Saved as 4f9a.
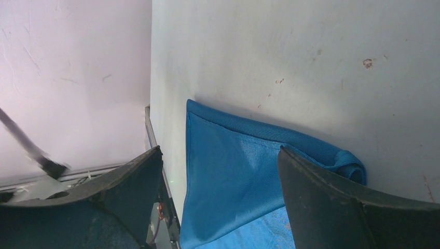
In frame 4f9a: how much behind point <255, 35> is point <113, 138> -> Looks like 65.2 centimeters.
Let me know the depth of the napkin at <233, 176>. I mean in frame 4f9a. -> The napkin at <233, 176> sits about 21.8 centimeters away.
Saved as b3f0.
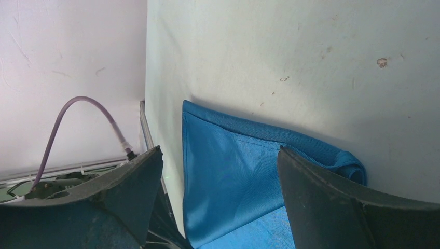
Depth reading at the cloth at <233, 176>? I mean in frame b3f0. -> Close to 22.2 centimeters.
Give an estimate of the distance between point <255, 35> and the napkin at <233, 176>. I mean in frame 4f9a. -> Looks like 12.9 centimeters.
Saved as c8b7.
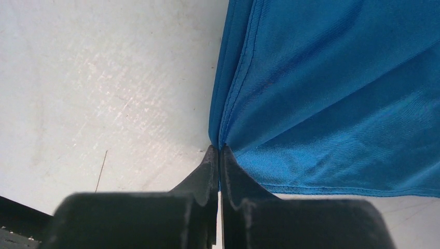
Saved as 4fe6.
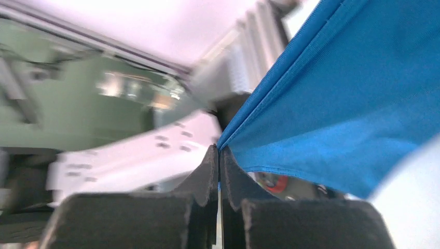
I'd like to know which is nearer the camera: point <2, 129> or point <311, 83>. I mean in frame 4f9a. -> That's point <311, 83>.
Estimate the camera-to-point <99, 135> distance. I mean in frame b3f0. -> 79.8 centimeters or so.
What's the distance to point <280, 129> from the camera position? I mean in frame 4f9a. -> Somewhere near 15.3 centimeters.
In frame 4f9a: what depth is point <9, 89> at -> Point <9, 89> sits about 58.0 centimeters away.
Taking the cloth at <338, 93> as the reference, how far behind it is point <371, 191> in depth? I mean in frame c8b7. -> Just about 4.3 centimeters.
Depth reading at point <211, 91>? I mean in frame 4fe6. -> Roughly 52.5 centimeters.
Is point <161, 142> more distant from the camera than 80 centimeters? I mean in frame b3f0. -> no
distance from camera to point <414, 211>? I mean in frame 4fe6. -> It's roughly 23.3 centimeters from the lens.
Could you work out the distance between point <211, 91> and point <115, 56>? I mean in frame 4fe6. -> My estimate is 24.4 centimeters.
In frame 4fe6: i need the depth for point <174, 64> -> It's about 62.1 centimeters away.
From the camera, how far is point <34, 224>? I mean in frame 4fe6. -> Roughly 22.4 centimeters.
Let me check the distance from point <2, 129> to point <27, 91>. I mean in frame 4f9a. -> Somewhere around 14.3 centimeters.
